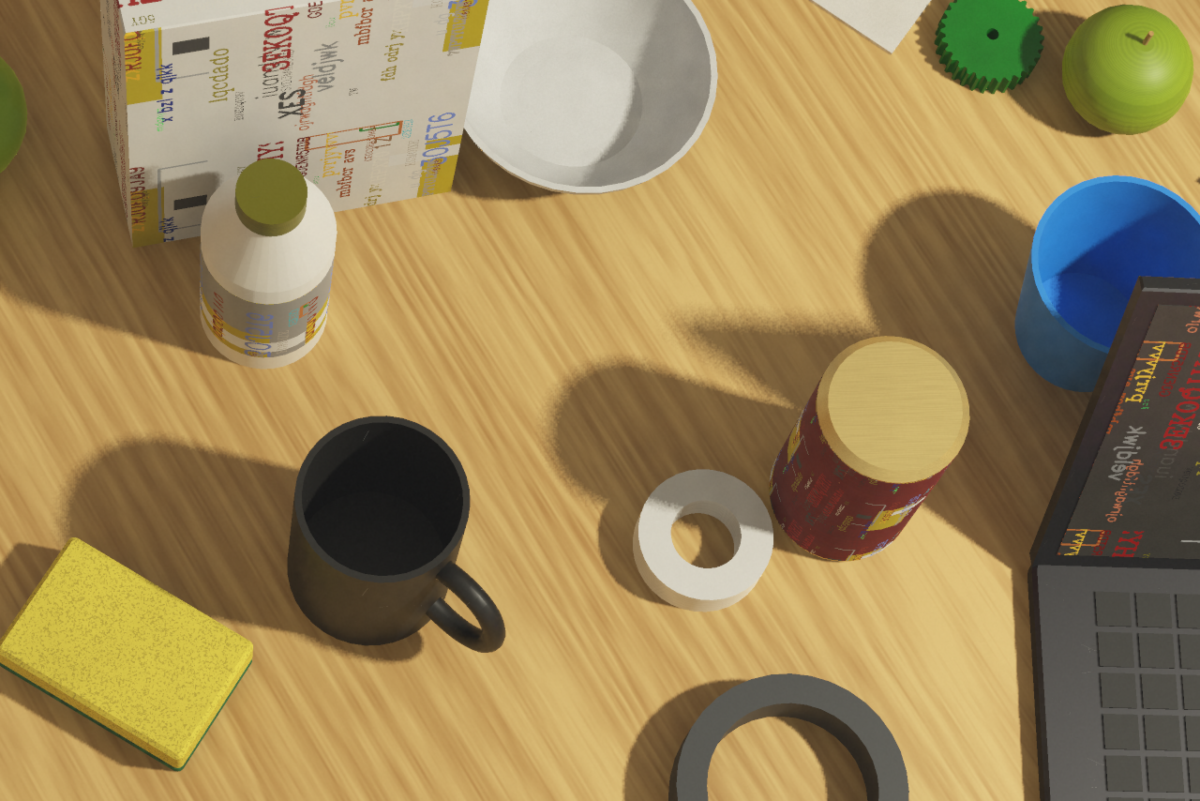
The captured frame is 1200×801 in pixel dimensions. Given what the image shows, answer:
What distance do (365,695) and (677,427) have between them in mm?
192

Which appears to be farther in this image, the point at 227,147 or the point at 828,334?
the point at 828,334

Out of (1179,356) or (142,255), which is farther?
(142,255)

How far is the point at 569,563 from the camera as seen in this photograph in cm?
138.3

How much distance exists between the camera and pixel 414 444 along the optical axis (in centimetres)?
130.7

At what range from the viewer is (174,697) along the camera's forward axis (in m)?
1.31

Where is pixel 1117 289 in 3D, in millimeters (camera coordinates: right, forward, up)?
(246, 1459, 53)

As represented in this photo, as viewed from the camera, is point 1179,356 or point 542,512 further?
point 542,512

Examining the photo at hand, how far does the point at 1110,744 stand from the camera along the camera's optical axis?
4.503ft

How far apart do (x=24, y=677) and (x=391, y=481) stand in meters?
0.18

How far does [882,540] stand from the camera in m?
1.38

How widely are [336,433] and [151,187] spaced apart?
0.15 metres

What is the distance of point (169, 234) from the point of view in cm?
140.2

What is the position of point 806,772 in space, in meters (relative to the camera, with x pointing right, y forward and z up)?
(0.092, 1.364, -0.165)

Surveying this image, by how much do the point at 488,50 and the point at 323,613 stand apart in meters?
0.29

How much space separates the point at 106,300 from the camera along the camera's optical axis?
139.7 centimetres

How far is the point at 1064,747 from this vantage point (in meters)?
1.37
